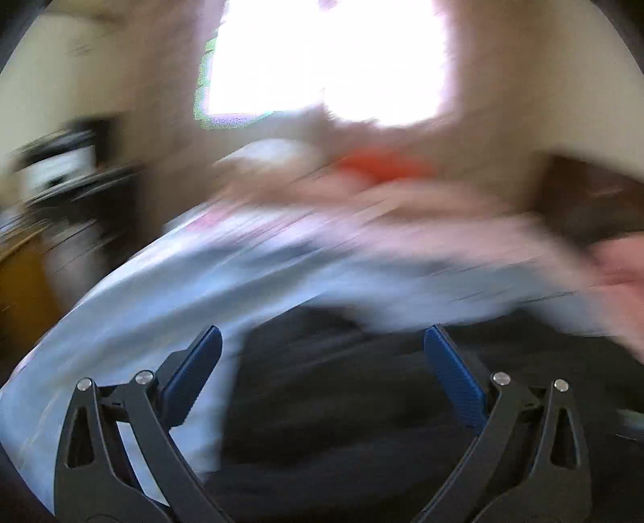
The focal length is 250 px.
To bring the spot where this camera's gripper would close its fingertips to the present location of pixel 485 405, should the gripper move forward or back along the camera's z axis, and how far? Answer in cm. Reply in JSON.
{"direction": "back", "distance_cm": 7.4}

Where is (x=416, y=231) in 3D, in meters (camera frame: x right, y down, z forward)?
(0.332, -0.088, 0.813)

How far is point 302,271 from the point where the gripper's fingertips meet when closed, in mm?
382

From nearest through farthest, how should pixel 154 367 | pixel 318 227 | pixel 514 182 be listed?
pixel 154 367 → pixel 318 227 → pixel 514 182

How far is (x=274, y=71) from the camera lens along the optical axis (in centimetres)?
113.4

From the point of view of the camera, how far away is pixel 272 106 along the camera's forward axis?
1248 mm

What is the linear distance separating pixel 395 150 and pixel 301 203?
26.15 inches

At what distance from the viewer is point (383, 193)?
1004 millimetres

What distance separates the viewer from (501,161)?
3.894 feet

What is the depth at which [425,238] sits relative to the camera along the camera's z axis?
2.509 ft

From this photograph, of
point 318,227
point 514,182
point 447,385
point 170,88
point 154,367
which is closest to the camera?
point 447,385

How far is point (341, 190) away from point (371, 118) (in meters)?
0.505

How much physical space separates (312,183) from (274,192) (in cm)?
17.2

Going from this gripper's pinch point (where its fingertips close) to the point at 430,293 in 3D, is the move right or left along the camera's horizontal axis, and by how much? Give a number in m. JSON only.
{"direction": "right", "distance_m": 0.228}

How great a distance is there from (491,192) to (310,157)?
1160mm

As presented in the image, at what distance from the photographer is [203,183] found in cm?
134.6

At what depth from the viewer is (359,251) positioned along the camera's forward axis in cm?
63.4

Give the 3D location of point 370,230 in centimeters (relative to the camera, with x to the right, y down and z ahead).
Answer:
(15.9, -8.7, 78.6)

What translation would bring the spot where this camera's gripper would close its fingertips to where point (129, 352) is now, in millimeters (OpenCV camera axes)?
(-280, 104, 127)

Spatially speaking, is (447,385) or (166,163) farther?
(166,163)

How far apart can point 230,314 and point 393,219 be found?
0.733m

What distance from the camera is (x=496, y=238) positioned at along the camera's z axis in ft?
2.691

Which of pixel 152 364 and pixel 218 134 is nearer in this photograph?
pixel 152 364

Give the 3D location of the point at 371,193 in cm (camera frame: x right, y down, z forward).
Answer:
(21.9, -28.1, 104.6)

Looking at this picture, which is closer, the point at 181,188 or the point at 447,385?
the point at 447,385

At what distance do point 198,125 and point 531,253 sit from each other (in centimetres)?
178.8

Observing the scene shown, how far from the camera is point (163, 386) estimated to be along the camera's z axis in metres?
0.062
